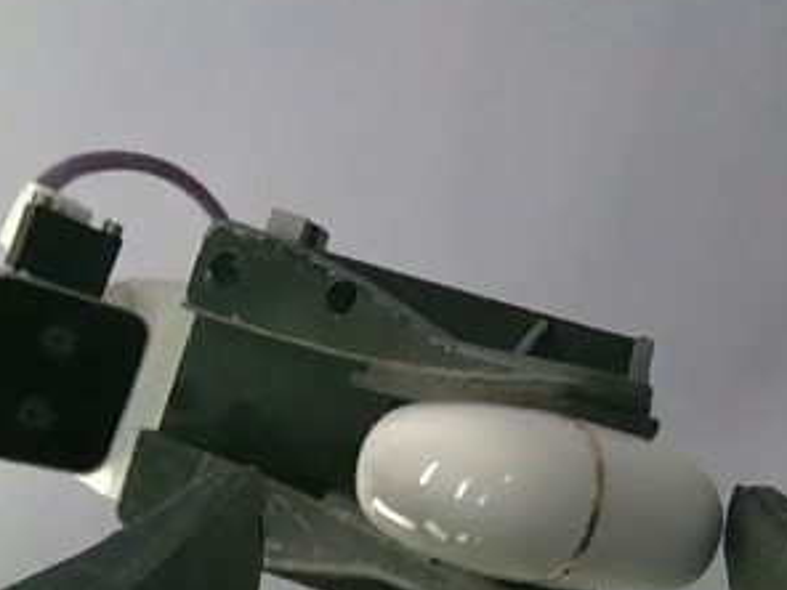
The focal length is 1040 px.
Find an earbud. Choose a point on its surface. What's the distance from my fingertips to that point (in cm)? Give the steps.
Where the fingertips would meet: pixel (489, 512), depth ≈ 14.9 cm
Earbud: pixel (525, 495), depth ≈ 13.4 cm
Forward = object depth - fingertip depth = 13.4 - 14.9 = -1.5 cm
Right of the fingertips ≈ 0.5 cm
Down from the fingertips ≈ -0.4 cm
Distance = sqrt(forward^2 + right^2 + down^2) = sqrt((-1.5)^2 + 0.5^2 + (-0.4)^2) = 1.6 cm
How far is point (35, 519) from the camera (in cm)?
78.4
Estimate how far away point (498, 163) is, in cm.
71.1
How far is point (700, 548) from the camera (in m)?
0.14
